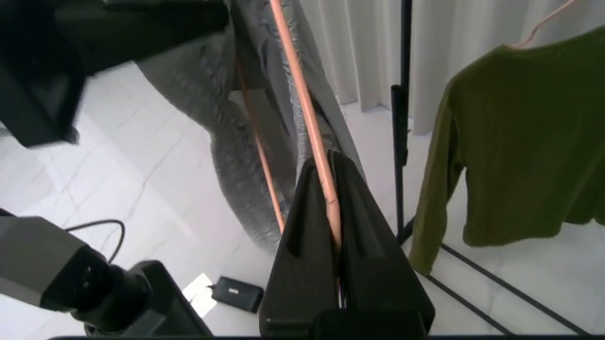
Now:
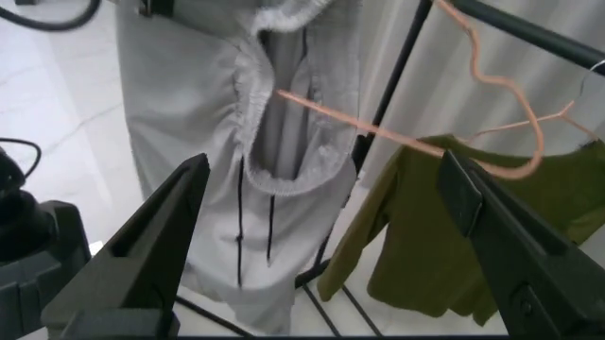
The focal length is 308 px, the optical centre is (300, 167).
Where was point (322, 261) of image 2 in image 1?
[405, 224]
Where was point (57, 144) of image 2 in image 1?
[133, 207]
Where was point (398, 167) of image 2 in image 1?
[451, 107]
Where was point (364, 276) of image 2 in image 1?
[457, 226]
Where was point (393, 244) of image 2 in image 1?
[477, 188]
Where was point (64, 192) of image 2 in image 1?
[154, 244]
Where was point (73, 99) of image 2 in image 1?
[131, 163]
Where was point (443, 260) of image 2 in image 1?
[542, 184]
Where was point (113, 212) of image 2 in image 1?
[201, 248]
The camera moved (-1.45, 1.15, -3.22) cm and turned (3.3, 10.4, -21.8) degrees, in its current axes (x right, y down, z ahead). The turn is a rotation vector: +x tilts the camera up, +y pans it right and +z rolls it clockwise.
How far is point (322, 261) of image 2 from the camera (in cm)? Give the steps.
Same point in image 1: (405, 224)
Lens distortion: small
With the camera's turn undone = (405, 224) rotated by (-3.3, -10.4, 21.8) degrees = (317, 264)
Shift in x = 317 - 322 = -5 px, too small to triangulate
Depth by eye ≈ 133.1 cm
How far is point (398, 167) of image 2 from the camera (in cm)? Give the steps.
Same point in image 1: (451, 107)
Lens distortion: small
With the camera's turn undone = (451, 107) rotated by (-3.3, -10.4, 21.8) degrees = (394, 174)
Shift in y = 174 - 167 = 7 px, too small to triangulate
Depth by eye ≈ 56.2 cm
